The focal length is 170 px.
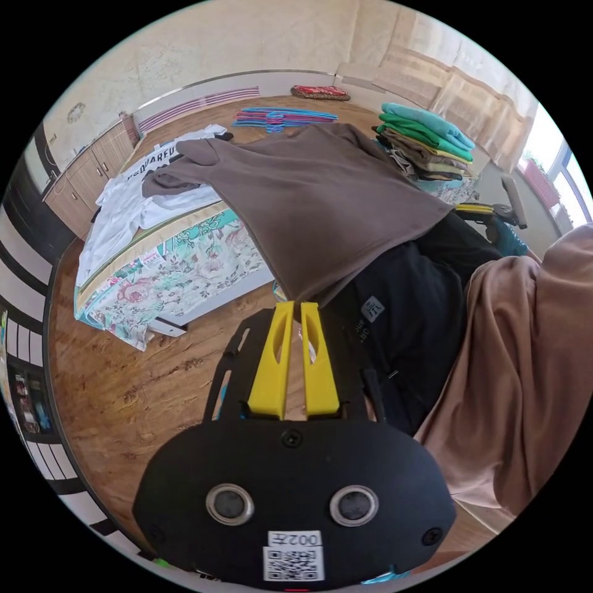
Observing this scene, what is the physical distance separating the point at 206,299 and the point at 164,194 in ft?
1.203

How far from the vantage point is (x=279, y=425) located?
50 mm

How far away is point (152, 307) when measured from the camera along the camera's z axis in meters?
0.420

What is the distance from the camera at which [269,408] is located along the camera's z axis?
0.061 meters

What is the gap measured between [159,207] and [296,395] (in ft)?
2.771

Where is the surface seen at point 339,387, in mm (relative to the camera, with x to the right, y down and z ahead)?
(17, 36, 67)

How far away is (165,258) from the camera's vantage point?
1.095 feet

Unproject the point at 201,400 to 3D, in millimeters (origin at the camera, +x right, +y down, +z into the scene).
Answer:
(-467, 476, 683)

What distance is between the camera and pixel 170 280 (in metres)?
0.395

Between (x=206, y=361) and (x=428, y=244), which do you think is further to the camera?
(x=206, y=361)

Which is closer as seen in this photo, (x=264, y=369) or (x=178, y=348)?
(x=264, y=369)

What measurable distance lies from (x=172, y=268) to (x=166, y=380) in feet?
2.287

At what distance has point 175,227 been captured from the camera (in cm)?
31.2

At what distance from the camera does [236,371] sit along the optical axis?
7.3cm

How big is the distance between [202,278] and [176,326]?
401 mm

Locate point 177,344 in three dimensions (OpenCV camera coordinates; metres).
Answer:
(-0.633, 0.222, 0.766)

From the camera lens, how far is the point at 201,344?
776 millimetres

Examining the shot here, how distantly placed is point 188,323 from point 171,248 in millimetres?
613

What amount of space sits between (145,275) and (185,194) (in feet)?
0.743

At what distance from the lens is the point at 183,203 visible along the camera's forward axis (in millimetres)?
325

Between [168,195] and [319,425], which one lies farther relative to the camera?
[168,195]

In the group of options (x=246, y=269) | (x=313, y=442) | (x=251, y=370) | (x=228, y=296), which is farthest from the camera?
(x=228, y=296)

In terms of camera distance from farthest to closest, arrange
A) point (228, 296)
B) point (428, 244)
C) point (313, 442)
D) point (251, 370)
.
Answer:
point (228, 296)
point (428, 244)
point (251, 370)
point (313, 442)
